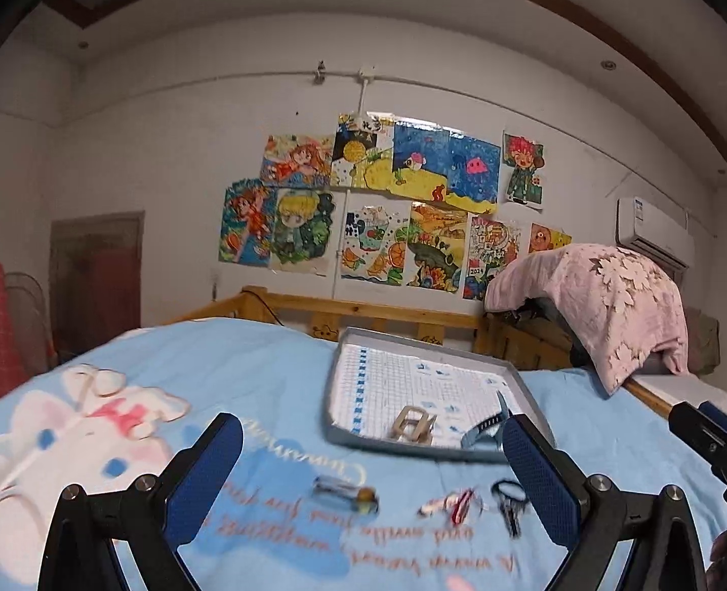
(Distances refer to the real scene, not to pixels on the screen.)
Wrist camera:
How far is it from the spot at pixel column 278, row 322 over to the spot at pixel column 323, row 266?
Answer: 1.0 ft.
What's the depth to the spot at pixel column 151, row 449?
Answer: 0.7 ft.
Depth check: which is nearer the camera, the spot at pixel column 278, row 322 or the spot at pixel column 570, row 382?
Answer: The spot at pixel column 570, row 382.
ok so the spot at pixel column 462, row 490 and the spot at pixel column 323, row 266, which one is further away from the camera in this shot
Answer: The spot at pixel column 323, row 266.
the depth at the spot at pixel column 320, row 117?
Answer: 4.1 ft.
